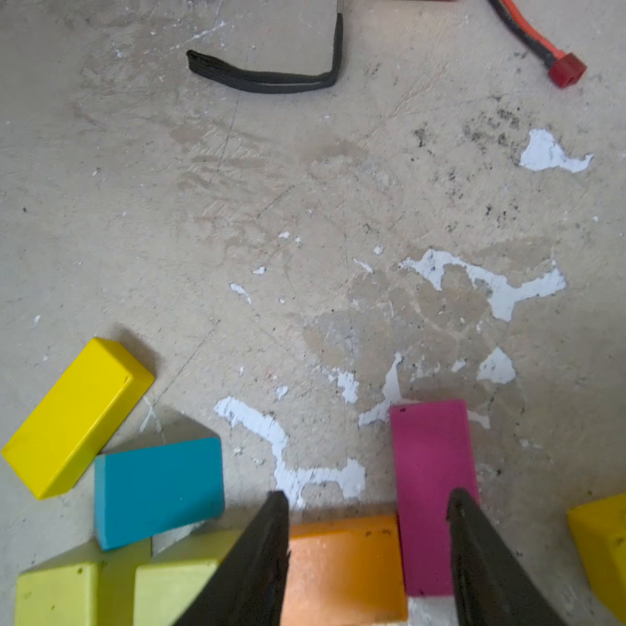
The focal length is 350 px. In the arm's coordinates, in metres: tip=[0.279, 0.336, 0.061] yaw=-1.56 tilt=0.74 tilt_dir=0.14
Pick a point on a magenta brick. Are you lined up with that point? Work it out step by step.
Magenta brick: at (432, 488)
Where the gripper would land if lowered straight down: (376, 479)
Gap right in the picture ~ 0.021 m
Gap up in the picture ~ 0.000 m
Picture right, in the arm's axes = (cos(yaw), sin(yaw)) = (cos(-1.56), sin(-1.56)) = (0.011, -1.000)
Picture up, in the arm's axes = (-sin(yaw), cos(yaw)) = (1.000, 0.011)
Move = gap right * picture right + gap up * picture up = 0.021 * (0.011, -1.000) + 0.000 * (1.000, 0.011) = (0.000, -0.021) m
New position = tip + move = (0.279, 0.336) + (0.000, -0.021) = (0.279, 0.315) m
Distance to move = sqrt(0.000**2 + (-0.021)**2) = 0.021 m
Lined up (within 0.02 m)? 0.021 >= 0.02, so no
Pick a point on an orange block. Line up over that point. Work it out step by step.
Orange block: at (342, 569)
Where the gripper would land if lowered straight down: (376, 479)
Gap right in the picture ~ -0.011 m
Gap up in the picture ~ -0.025 m
Picture right, in the arm's axes = (cos(yaw), sin(yaw)) = (cos(-1.56), sin(-1.56)) = (0.011, -1.000)
Picture up, in the arm's axes = (-sin(yaw), cos(yaw)) = (1.000, 0.011)
Move = gap right * picture right + gap up * picture up = -0.011 * (0.011, -1.000) + (-0.025) * (1.000, 0.011) = (-0.025, 0.011) m
New position = tip + move = (0.279, 0.336) + (-0.025, 0.011) = (0.254, 0.347) m
Distance to move = sqrt((-0.025)**2 + 0.011**2) = 0.027 m
Lined up already (within 0.02 m)? 0.027 >= 0.02, so no
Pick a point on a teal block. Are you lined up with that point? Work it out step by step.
Teal block: at (158, 491)
Where the gripper would land if lowered straight down: (376, 479)
Gap right in the picture ~ -0.081 m
Gap up in the picture ~ -0.002 m
Picture right, in the arm's axes = (cos(yaw), sin(yaw)) = (cos(-1.56), sin(-1.56)) = (0.011, -1.000)
Picture up, in the arm's axes = (-sin(yaw), cos(yaw)) = (1.000, 0.011)
Move = gap right * picture right + gap up * picture up = -0.081 * (0.011, -1.000) + (-0.002) * (1.000, 0.011) = (-0.003, 0.081) m
New position = tip + move = (0.279, 0.336) + (-0.003, 0.081) = (0.276, 0.417) m
Distance to move = sqrt((-0.003)**2 + 0.081**2) = 0.081 m
Lined up (within 0.02 m)? 0.081 >= 0.02, so no
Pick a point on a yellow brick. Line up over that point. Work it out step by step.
Yellow brick: at (77, 418)
Where the gripper would land if lowered straight down: (376, 479)
Gap right in the picture ~ -0.122 m
Gap up in the picture ~ 0.023 m
Picture right, in the arm's axes = (cos(yaw), sin(yaw)) = (cos(-1.56), sin(-1.56)) = (0.011, -1.000)
Picture up, in the arm's axes = (-sin(yaw), cos(yaw)) = (1.000, 0.011)
Move = gap right * picture right + gap up * picture up = -0.122 * (0.011, -1.000) + 0.023 * (1.000, 0.011) = (0.022, 0.122) m
New position = tip + move = (0.279, 0.336) + (0.022, 0.122) = (0.301, 0.458) m
Distance to move = sqrt(0.022**2 + 0.122**2) = 0.124 m
Lined up already (within 0.02 m)? 0.124 >= 0.02, so no
